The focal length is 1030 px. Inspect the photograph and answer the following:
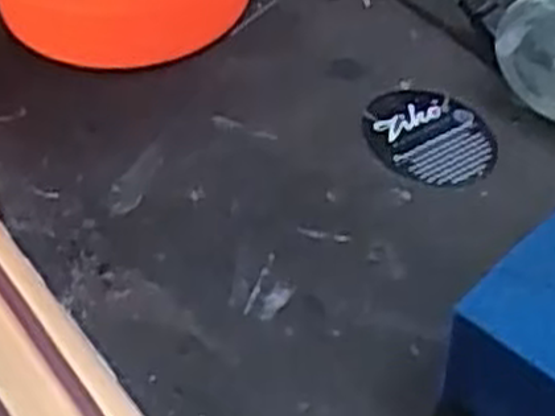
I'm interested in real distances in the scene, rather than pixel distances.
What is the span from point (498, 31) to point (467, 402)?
0.18m

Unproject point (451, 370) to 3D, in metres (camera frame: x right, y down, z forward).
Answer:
(0.058, 0.055, 0.346)

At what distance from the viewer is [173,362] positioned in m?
0.38

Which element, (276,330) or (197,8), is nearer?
(276,330)

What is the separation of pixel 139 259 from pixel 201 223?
2.9cm

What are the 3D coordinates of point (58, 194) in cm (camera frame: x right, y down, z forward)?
(-9.1, -0.6, 43.8)

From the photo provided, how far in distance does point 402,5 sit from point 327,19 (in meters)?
0.04

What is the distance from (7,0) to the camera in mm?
504

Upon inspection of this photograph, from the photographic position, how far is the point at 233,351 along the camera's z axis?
0.38 metres

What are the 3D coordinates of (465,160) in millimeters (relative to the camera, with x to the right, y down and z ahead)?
(82, -21, 445)

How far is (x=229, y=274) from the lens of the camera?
405 millimetres

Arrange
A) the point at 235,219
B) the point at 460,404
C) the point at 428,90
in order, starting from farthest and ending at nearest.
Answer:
the point at 428,90 > the point at 235,219 > the point at 460,404

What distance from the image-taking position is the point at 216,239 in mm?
417

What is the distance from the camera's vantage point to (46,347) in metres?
0.31

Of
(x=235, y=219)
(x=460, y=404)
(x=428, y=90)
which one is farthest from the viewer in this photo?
(x=428, y=90)

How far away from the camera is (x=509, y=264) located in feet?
1.08

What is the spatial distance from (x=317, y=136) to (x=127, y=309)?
0.12 meters

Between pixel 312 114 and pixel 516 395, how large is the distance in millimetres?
185

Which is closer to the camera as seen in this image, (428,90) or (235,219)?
(235,219)

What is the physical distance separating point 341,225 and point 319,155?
0.04 m

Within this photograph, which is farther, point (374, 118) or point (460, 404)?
point (374, 118)

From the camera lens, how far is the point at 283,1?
53.3 centimetres

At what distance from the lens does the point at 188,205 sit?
434 mm
